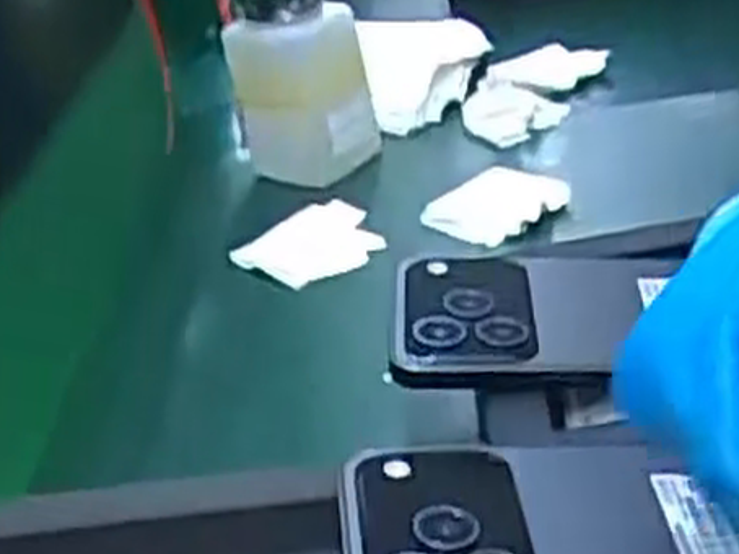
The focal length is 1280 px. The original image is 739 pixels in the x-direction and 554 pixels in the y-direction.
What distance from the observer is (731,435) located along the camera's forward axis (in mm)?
251

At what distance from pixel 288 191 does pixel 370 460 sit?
1.084 ft

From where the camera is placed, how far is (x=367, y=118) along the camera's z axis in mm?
640

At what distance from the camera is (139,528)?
38.8cm

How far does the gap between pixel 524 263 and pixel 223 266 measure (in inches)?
7.10

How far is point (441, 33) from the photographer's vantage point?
2.501ft

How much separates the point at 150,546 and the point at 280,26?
0.980 feet

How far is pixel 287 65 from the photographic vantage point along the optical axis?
0.618 m

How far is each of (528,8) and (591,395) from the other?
460 millimetres

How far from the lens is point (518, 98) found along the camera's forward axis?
2.180 ft

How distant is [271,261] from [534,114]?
158 millimetres

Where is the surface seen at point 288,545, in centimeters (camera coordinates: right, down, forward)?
(-2.5, 8.2, 38.8)

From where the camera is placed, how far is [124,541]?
0.390 m

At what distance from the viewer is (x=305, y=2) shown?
612 millimetres

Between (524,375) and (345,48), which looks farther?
(345,48)

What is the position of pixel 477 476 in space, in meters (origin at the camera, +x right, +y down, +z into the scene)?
(0.030, 0.055, 0.347)

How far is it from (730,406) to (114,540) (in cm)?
21.1

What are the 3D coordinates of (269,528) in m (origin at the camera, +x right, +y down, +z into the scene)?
(-0.030, 0.076, 0.386)

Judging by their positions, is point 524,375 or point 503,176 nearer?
point 524,375

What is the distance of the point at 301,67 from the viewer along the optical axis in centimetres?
62.0
